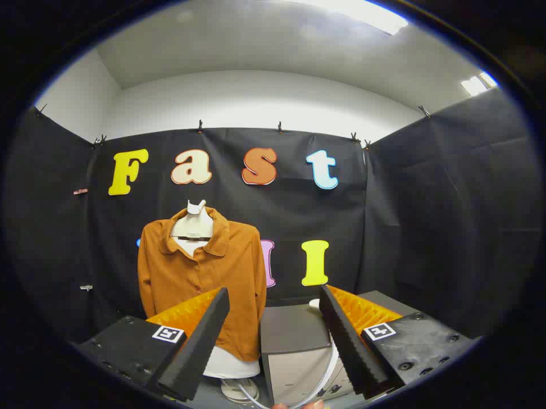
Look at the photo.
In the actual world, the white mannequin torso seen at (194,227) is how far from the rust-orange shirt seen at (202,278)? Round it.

19 centimetres.

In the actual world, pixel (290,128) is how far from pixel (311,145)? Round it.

21 centimetres.

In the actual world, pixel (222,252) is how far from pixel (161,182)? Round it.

69 centimetres.

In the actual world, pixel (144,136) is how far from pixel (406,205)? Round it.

169 centimetres.

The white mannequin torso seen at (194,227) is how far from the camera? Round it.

55 centimetres.

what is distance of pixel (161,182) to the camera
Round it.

91 centimetres.

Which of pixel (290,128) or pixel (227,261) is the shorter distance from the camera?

Pixel (227,261).

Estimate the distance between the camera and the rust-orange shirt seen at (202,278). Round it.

50 centimetres.

